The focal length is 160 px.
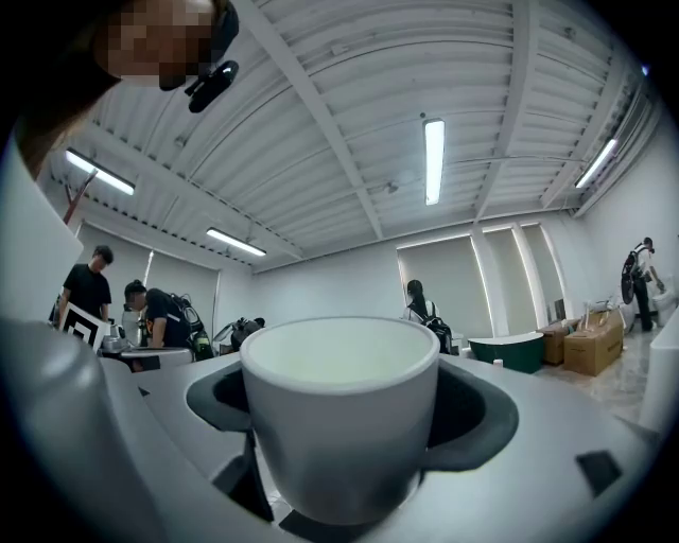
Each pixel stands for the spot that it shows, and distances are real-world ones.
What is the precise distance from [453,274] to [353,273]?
2.205m

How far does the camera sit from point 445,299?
2.918 meters

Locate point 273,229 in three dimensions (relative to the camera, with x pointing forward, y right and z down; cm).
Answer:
(322.3, -144.8, -88.9)

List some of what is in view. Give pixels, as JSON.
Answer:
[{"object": "mug", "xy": [341, 424]}]

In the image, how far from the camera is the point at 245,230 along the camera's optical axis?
278.8cm

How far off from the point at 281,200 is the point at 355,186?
127.6cm

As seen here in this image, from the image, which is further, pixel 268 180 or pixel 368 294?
pixel 368 294

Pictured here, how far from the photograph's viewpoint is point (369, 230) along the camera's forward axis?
11.601 feet

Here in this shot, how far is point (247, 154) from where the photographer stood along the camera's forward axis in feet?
5.177

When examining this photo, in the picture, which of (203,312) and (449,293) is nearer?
(449,293)

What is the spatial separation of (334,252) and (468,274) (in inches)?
123.66

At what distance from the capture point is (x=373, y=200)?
103.20 inches

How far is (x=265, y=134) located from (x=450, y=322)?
424.7 centimetres

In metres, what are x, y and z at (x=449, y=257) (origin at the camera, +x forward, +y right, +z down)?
(3.051, 2.328, -0.298)

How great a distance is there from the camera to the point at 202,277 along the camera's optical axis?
3.727 meters

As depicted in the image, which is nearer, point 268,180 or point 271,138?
point 271,138

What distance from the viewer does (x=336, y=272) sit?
12.969 ft

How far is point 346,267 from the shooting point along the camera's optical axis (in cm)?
387.5
